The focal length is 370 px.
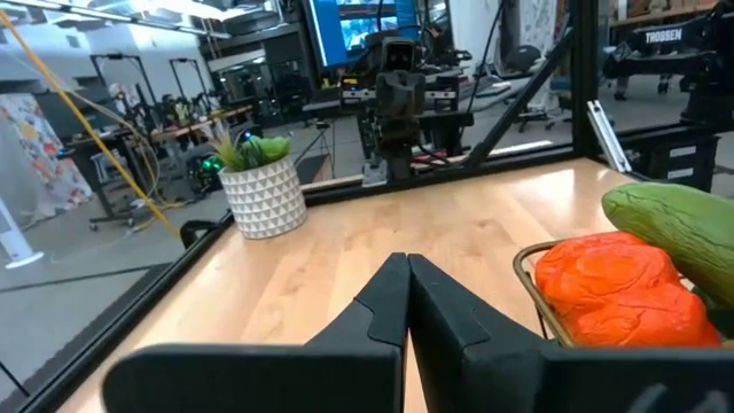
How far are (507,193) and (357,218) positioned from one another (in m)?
0.263

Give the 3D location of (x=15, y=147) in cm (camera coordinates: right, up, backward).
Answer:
(-441.7, 78.1, -458.2)

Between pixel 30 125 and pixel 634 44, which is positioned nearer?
pixel 634 44

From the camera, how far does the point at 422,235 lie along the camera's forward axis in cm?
54.7

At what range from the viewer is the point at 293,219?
2.205 feet

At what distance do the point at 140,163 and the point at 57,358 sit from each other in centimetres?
308.2

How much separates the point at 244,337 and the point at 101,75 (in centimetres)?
567.9

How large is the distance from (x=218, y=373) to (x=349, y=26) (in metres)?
1.616

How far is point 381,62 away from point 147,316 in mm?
502

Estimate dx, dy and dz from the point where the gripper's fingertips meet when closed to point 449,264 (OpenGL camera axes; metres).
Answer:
(0.088, -0.048, -0.351)

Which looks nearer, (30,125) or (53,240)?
(53,240)

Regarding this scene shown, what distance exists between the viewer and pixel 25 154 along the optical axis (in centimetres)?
466.7

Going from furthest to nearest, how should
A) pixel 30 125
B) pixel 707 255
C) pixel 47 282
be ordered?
1. pixel 30 125
2. pixel 47 282
3. pixel 707 255

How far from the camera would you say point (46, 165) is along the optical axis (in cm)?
477.6

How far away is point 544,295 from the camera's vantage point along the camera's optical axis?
175 millimetres

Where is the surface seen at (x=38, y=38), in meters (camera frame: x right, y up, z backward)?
(-3.929, 2.035, -4.362)

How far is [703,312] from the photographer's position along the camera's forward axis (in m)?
0.145

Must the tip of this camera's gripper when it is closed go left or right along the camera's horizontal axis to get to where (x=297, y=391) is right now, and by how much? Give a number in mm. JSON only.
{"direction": "left", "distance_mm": 17}

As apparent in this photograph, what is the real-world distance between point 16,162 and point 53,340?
3.724m

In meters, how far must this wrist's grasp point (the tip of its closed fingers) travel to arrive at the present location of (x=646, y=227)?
0.139

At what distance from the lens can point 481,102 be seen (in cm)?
120.7

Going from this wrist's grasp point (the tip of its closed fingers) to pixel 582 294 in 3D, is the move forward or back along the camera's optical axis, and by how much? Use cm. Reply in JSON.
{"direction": "forward", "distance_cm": 4.9}

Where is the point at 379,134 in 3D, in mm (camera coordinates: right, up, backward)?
(18, 148, -731)

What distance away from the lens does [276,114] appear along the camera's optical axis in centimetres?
560.6

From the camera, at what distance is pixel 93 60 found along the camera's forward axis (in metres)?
4.645

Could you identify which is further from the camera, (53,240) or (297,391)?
(53,240)

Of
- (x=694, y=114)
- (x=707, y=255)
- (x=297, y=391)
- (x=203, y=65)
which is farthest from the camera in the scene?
(x=203, y=65)
